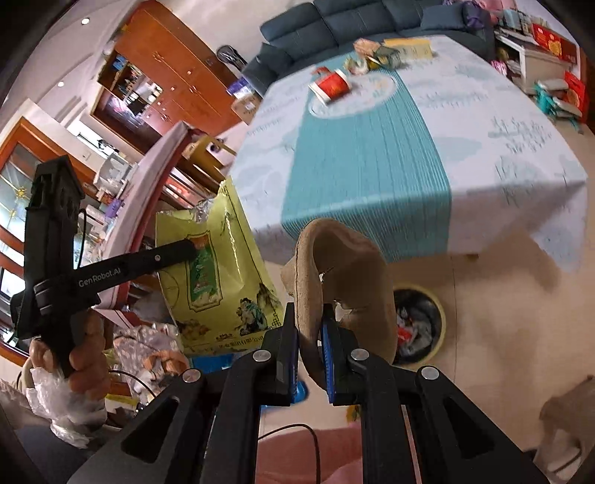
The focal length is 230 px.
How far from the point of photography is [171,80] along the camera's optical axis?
189.5 centimetres

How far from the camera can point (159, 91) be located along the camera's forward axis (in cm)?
205.1

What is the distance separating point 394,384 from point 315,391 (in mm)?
925

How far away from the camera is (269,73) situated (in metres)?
1.573

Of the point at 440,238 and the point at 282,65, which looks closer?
the point at 440,238

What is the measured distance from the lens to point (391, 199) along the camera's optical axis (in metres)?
0.254

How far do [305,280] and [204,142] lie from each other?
6.471ft

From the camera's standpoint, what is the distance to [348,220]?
29.8 centimetres

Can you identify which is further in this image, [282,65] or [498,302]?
[282,65]

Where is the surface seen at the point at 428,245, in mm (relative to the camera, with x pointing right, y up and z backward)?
(197, 12, -331)

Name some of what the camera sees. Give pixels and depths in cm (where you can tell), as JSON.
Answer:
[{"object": "bag", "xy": [219, 276]}, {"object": "brown moulded paper tray", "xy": [350, 276], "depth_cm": 14.8}, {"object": "round yellow-rimmed trash bin", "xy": [424, 324], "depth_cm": 66.3}]

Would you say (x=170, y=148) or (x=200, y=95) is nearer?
(x=170, y=148)

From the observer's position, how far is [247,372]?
0.068 meters

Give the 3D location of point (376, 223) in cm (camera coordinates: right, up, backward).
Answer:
(9.4, 4.0, -29.5)

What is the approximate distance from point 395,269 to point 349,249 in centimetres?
78.5

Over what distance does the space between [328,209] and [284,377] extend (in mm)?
246

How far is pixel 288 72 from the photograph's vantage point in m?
1.545

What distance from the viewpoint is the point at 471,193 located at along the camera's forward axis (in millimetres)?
206
